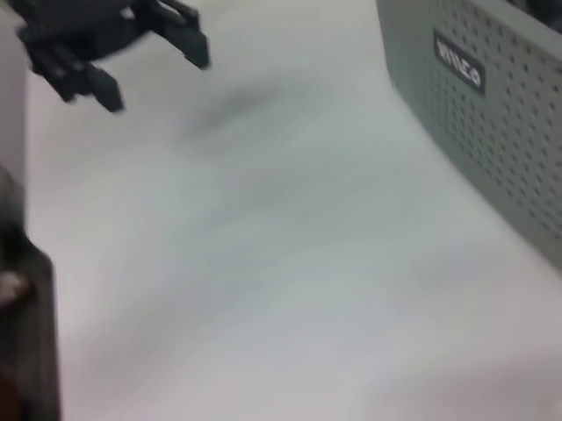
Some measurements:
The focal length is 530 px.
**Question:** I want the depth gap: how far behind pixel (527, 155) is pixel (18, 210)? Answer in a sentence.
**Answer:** I'd say 1.399 metres.

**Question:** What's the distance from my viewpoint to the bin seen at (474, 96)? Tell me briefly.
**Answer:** 0.323 metres, roughly.

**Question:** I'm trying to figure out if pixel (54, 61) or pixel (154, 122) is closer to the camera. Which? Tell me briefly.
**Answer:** Should be pixel (54, 61).

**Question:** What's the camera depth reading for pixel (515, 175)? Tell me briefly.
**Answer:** About 0.321 metres.

